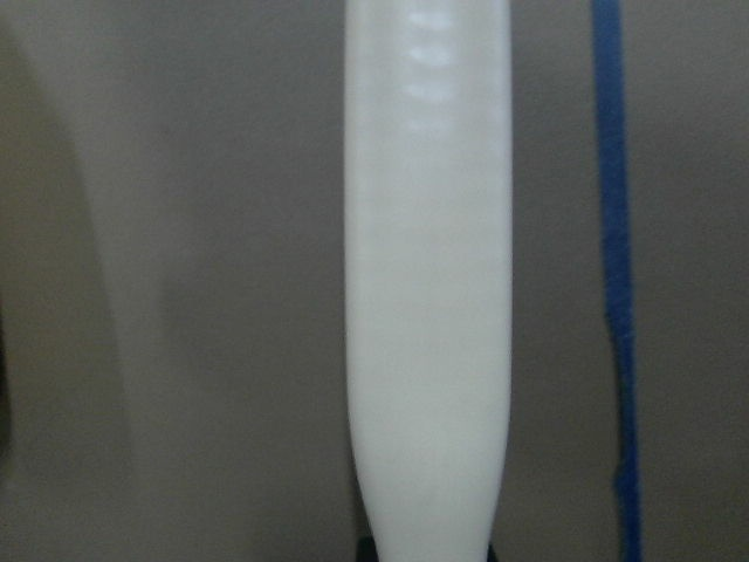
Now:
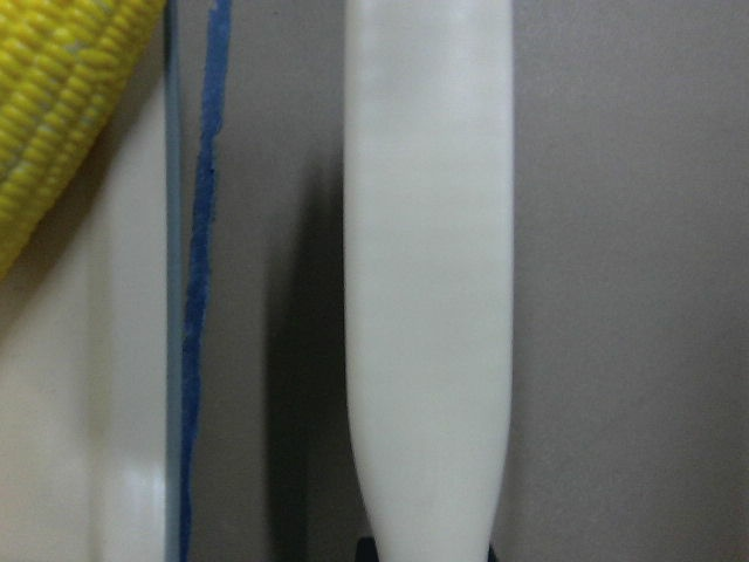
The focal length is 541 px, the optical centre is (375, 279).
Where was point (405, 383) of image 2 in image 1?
moved
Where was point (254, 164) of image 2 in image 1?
out of view
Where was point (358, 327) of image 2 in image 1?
moved
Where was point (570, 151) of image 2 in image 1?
out of view
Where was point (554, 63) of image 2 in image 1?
out of view
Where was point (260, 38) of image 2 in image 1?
out of view
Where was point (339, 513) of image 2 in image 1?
out of view
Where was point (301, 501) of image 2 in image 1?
out of view
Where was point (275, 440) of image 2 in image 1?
out of view
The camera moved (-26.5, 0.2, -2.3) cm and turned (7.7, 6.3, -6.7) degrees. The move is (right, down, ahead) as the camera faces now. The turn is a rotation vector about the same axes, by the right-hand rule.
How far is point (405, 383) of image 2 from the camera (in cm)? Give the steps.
Same point in image 1: it moved, so can't triangulate
Depth ≈ 12.0 cm
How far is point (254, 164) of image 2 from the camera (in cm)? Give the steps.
Same point in image 1: out of view, so can't triangulate
Depth ≈ 23.4 cm
